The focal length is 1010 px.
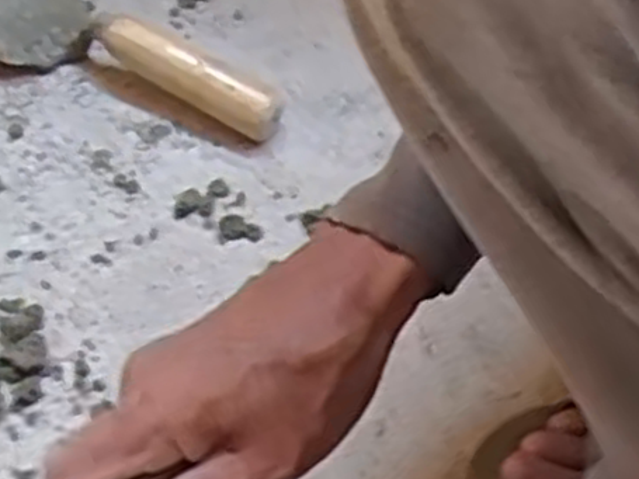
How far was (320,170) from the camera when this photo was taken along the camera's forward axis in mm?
650

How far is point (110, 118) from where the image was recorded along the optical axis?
2.220 feet

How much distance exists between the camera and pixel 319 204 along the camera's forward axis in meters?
0.63

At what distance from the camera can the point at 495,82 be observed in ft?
0.73

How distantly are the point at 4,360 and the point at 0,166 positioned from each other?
152 millimetres

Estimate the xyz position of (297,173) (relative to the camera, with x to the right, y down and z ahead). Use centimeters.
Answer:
(-1.4, -4.2, 64.8)

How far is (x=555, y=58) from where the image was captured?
0.693 feet

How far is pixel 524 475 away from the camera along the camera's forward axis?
491 millimetres

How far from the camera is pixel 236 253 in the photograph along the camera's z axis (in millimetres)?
608

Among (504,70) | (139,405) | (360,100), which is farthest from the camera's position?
(360,100)

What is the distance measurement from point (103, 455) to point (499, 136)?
0.573ft

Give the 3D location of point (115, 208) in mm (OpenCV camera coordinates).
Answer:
(-125, -19, 631)

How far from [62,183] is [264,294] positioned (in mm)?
306

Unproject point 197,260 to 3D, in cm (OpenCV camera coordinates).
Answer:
(-7.2, 1.2, 60.4)

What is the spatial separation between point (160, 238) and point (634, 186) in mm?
421

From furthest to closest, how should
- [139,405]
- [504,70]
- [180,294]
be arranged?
[180,294] → [139,405] → [504,70]

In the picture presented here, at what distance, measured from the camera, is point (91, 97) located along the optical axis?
68.9cm

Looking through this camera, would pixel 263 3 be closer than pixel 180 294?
No

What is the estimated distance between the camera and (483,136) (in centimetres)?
25.1

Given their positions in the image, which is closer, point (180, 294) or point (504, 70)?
point (504, 70)

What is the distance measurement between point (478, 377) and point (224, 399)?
9.82 inches

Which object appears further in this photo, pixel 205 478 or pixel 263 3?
pixel 263 3

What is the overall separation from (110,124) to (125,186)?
5.6cm
